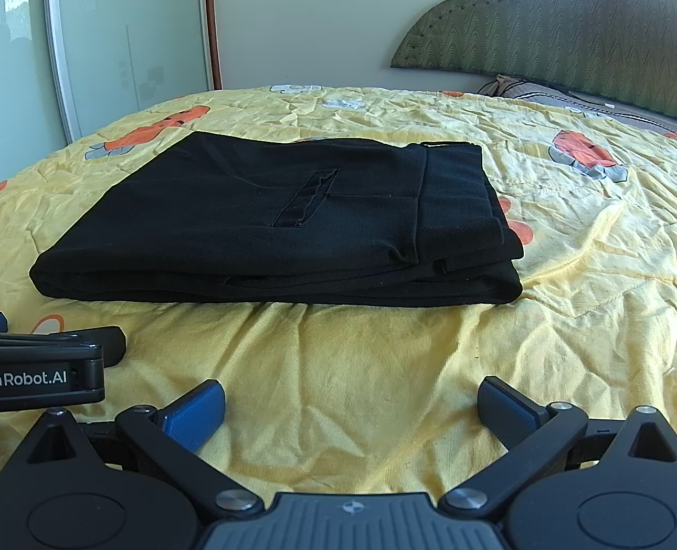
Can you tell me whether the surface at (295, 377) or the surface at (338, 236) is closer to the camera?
the surface at (295, 377)
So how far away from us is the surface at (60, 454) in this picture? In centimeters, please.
7.1 cm
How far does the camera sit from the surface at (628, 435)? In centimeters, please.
6.4 cm
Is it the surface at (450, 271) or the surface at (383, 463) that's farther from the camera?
the surface at (450, 271)
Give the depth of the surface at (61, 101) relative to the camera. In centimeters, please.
83.5 cm
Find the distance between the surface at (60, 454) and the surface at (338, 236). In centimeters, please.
15.6 cm
